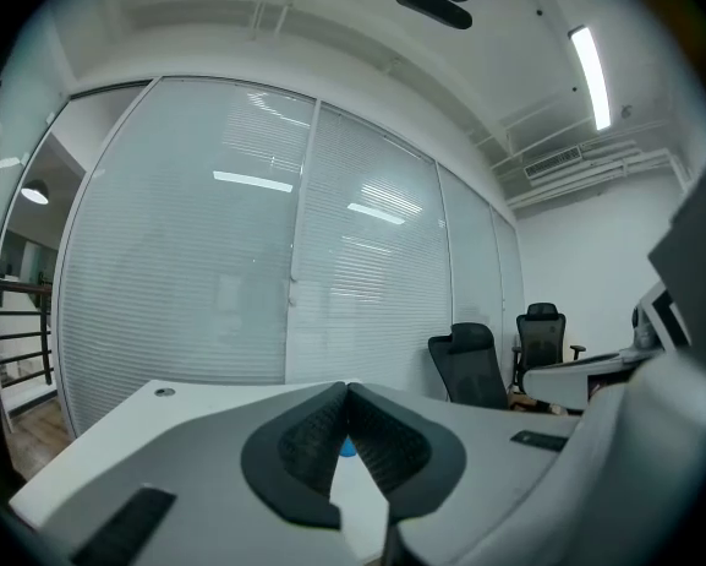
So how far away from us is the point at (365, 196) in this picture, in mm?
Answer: 932
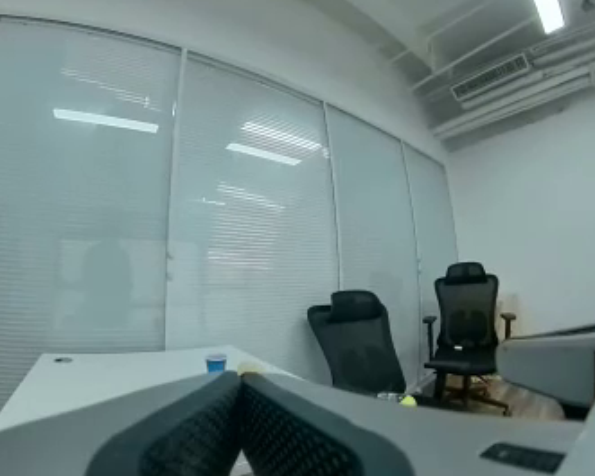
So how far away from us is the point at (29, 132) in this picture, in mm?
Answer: 719
